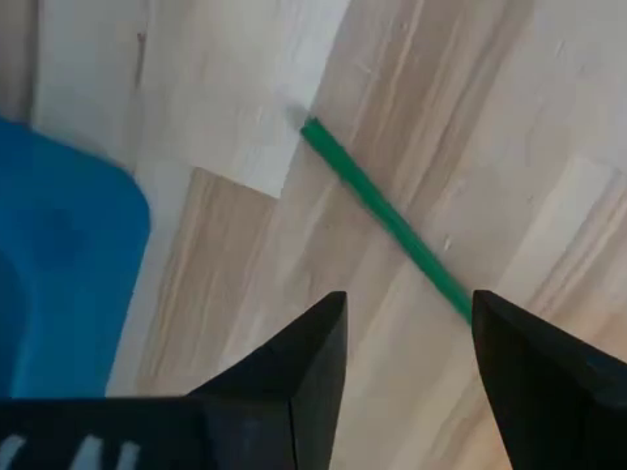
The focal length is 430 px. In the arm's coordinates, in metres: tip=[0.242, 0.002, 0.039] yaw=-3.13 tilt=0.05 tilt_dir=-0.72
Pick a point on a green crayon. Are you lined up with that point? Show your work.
Green crayon: pixel (383, 218)
Where the gripper would land: (408, 241)
Error right in the image ≈ -0.010 m
Error up in the image ≈ 0.009 m
Image right, in the arm's axes = (cos(yaw), sin(yaw)) = (cos(-3.13), sin(-3.13)) = (-1.000, -0.012)
Image up, in the arm's axes = (-sin(yaw), cos(yaw)) = (0.012, -1.000)
Move = error right × image right + error up × image up = -0.010 × (-1.000, -0.012) + 0.009 × (0.012, -1.000) = (0.010, -0.009) m
Target = tip + move = (0.242, 0.002) + (0.010, -0.009) = (0.252, -0.007) m
Length of the move = √(0.010² + (-0.009)²) = 0.013 m
Lined up (within 0.02 m)? 0.013 < 0.02, so yes
